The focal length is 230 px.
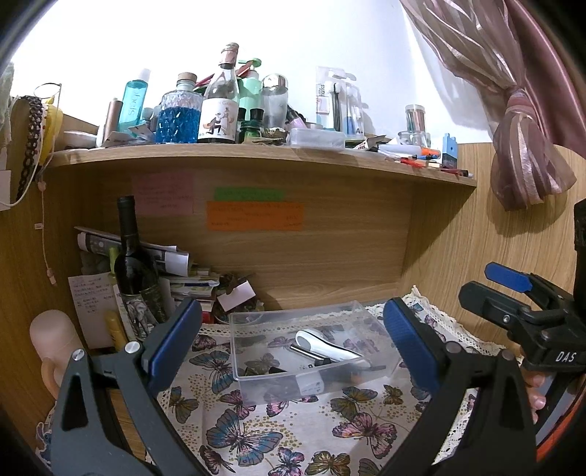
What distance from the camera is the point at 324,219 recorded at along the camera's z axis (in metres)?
0.512

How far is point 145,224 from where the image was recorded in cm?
40.6

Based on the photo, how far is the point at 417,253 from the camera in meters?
0.541

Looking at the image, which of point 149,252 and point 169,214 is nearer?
point 149,252

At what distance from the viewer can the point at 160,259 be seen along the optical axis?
1.038 feet

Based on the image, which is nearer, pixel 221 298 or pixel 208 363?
pixel 208 363

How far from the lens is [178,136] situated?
0.234 m

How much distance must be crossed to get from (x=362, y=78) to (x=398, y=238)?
451 mm

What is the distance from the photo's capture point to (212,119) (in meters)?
0.239

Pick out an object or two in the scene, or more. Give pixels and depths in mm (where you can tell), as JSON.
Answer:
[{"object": "butterfly cloth", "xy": [256, 436]}, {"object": "dark wine bottle", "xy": [132, 263], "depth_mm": 253}, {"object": "curtain", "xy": [512, 128]}, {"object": "clear plastic box", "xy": [256, 380]}]

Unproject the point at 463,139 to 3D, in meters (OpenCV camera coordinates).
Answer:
(0.422, -0.239, 0.397)

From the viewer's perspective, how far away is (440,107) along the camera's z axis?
44.4 centimetres

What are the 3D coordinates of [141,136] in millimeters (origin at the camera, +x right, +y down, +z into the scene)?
(-198, -130, 222)

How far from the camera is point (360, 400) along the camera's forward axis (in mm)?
263

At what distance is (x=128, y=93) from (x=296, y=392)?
0.542m

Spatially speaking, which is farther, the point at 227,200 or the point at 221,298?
the point at 227,200

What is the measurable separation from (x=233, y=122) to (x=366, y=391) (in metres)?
0.438

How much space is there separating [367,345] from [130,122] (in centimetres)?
59.8
